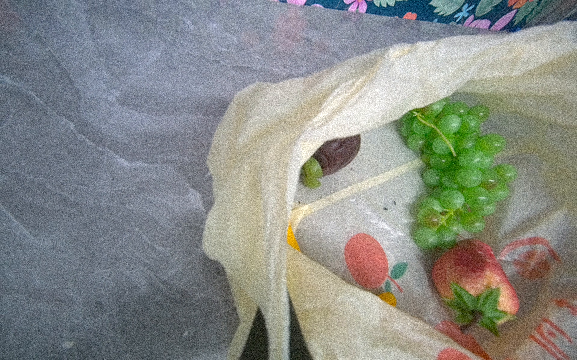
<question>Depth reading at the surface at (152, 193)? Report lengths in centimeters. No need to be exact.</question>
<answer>About 17 centimeters</answer>
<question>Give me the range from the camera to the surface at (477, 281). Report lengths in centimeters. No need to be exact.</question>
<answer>About 15 centimeters</answer>
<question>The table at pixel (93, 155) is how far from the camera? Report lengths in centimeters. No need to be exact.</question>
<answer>About 18 centimeters</answer>
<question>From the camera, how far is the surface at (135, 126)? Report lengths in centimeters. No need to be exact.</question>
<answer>About 19 centimeters</answer>
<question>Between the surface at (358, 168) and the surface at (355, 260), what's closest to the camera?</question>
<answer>The surface at (355, 260)</answer>
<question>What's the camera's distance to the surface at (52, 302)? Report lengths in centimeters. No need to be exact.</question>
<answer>About 13 centimeters</answer>
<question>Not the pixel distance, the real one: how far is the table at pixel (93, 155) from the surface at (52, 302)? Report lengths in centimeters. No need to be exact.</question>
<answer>About 11 centimeters</answer>
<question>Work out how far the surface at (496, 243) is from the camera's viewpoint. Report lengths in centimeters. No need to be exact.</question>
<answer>About 18 centimeters</answer>
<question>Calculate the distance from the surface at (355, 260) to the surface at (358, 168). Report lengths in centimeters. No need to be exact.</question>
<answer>About 9 centimeters</answer>
